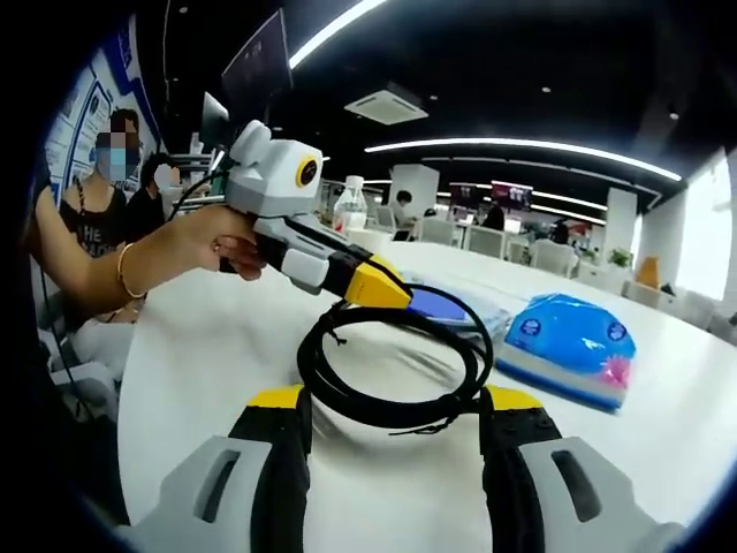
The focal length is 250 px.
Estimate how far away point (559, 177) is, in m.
3.563
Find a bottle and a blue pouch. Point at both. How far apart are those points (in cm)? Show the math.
Bottle: pixel (349, 212), depth ≈ 41.3 cm
Blue pouch: pixel (564, 342), depth ≈ 16.3 cm
Difference across the image ≈ 27.8 cm
Depth difference = 41.3 − 16.3 = 25.0 cm
Distance = √(difference across the image² + depth difference²) = √(27.8² + 25.0²) = 37.4 cm
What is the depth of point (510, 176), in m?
4.038
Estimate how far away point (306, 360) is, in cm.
13.4
